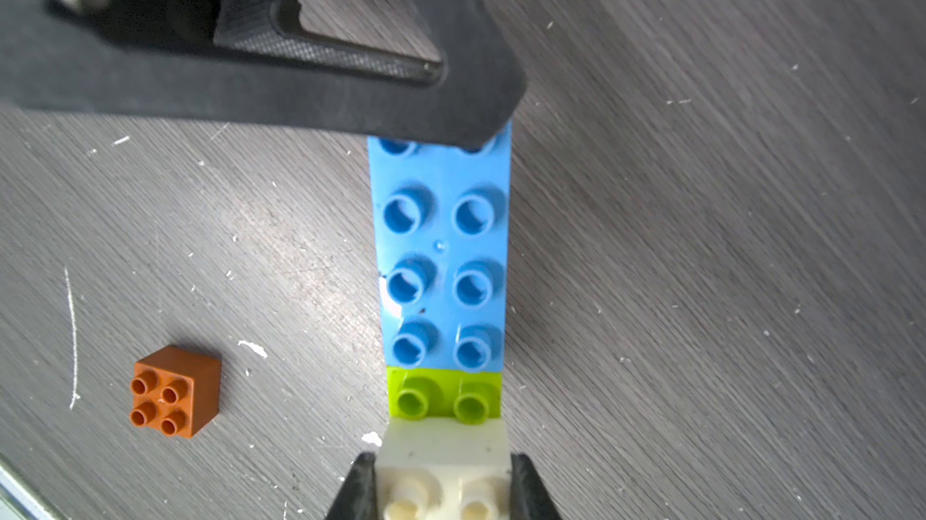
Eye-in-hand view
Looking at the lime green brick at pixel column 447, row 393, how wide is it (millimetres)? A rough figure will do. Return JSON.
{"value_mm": 11}
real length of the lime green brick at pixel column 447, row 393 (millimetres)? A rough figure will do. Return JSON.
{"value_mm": 27}
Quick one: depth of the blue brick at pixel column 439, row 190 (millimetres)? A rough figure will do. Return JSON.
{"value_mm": 84}
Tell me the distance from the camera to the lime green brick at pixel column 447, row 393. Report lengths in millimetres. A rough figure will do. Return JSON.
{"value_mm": 93}
